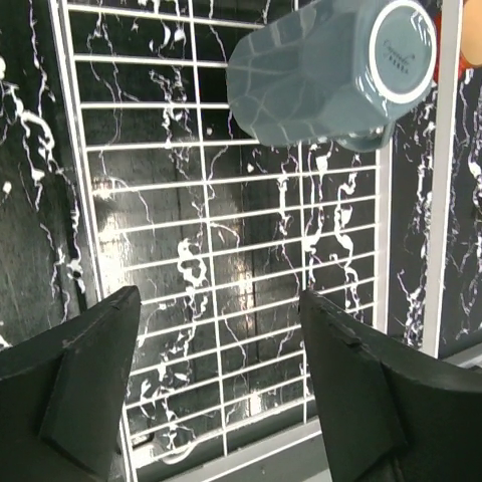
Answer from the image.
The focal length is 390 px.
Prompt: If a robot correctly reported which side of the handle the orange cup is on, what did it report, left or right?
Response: Right

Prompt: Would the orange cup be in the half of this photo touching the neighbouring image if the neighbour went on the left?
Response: No

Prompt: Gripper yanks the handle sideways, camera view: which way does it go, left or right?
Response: Left

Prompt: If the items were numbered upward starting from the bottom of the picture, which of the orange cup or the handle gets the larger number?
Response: The orange cup

